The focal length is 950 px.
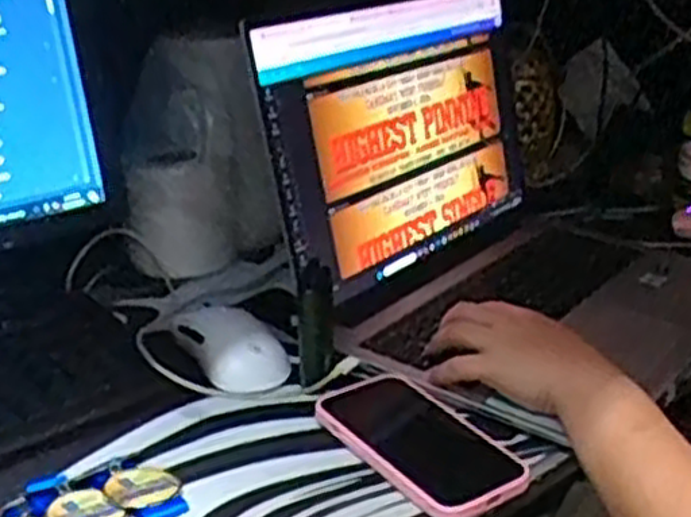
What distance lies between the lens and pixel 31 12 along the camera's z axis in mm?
727

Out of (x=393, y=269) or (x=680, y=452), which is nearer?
(x=680, y=452)

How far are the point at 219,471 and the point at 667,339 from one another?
16.10 inches

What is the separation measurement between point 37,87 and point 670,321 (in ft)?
1.759

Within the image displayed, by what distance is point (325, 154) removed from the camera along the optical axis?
30.28 inches

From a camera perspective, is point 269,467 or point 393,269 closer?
point 269,467

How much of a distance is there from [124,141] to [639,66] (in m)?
0.633

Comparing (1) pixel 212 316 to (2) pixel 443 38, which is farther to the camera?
(2) pixel 443 38

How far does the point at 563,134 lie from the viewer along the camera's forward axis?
4.010ft

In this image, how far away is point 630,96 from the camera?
3.816ft

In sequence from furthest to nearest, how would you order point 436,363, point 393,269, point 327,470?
1. point 393,269
2. point 436,363
3. point 327,470

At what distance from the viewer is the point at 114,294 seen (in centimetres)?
84.2

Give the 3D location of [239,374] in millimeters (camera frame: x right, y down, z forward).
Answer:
(-77, 86, 703)

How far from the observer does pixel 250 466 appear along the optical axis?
23.83 inches

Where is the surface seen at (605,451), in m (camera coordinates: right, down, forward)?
(0.158, 0.117, 0.559)

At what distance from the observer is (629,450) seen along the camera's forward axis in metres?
0.553

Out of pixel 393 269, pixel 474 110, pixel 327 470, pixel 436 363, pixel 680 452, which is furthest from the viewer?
pixel 474 110

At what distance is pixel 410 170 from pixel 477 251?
0.120m

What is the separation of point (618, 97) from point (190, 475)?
2.632ft

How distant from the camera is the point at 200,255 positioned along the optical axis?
867 mm

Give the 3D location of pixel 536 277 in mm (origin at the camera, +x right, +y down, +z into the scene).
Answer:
(180, 17, 883)

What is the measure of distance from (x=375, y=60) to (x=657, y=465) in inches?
16.59

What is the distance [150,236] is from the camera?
85.9 centimetres
